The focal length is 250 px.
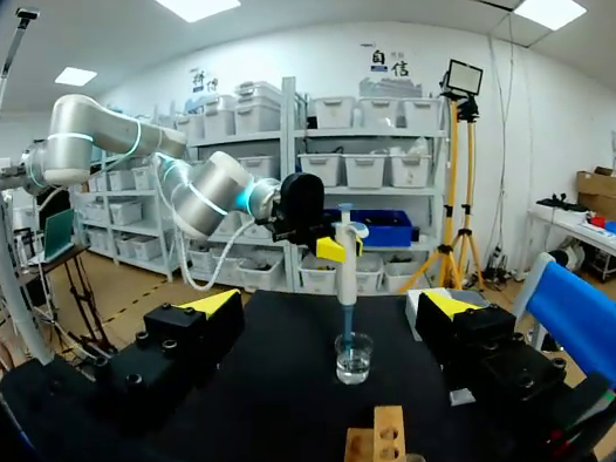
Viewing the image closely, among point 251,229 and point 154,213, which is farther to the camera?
point 154,213

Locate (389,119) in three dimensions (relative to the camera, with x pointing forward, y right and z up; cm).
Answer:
(155.7, 57.0, 79.0)

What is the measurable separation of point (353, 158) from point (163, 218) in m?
2.288

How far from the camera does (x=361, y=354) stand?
0.360 metres

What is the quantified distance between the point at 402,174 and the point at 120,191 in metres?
2.981

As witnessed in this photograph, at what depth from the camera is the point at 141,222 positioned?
104.37 inches

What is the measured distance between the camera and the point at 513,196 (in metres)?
1.872

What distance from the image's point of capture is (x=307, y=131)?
5.448 feet

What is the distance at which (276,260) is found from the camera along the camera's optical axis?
2.069 m

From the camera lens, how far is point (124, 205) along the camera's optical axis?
8.012 ft

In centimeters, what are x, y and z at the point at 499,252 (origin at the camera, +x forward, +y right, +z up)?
(194.7, 191.6, -27.2)

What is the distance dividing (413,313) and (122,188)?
10.482 ft

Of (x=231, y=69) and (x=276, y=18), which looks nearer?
(x=276, y=18)

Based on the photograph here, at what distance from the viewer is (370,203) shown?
223.9cm

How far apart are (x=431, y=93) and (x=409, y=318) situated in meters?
2.166

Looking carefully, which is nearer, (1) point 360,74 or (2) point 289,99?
(2) point 289,99

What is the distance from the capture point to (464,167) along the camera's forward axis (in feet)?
6.243

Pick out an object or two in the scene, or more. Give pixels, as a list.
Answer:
- beaker (353, 357)
- rack (375, 448)
